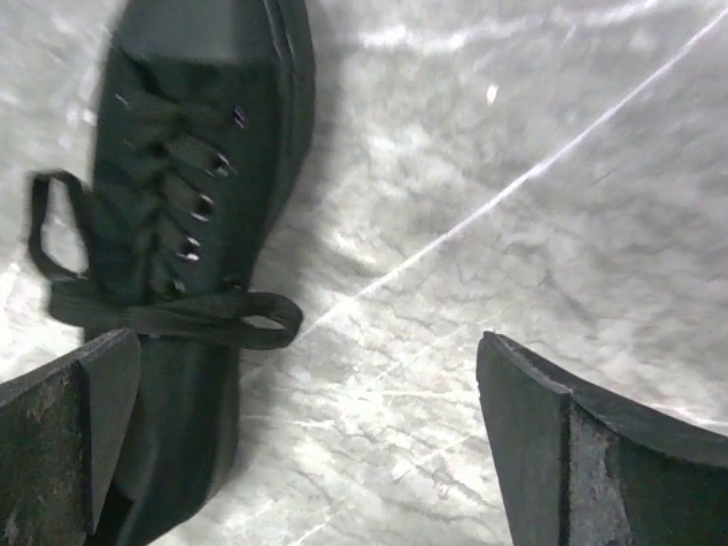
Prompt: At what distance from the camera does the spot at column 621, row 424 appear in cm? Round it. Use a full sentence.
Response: The estimated depth of the spot at column 621, row 424 from the camera is 9 cm.

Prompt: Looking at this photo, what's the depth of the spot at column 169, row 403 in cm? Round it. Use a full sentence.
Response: From where the picture was taken, the spot at column 169, row 403 is about 21 cm away.

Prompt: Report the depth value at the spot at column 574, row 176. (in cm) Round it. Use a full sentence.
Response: Along the camera's viewing axis, the spot at column 574, row 176 is 23 cm out.

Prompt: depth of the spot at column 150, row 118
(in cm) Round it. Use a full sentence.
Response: The spot at column 150, row 118 is at a depth of 21 cm.

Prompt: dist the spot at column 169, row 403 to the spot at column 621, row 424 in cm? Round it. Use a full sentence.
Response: Between the spot at column 169, row 403 and the spot at column 621, row 424, the distance is 17 cm.

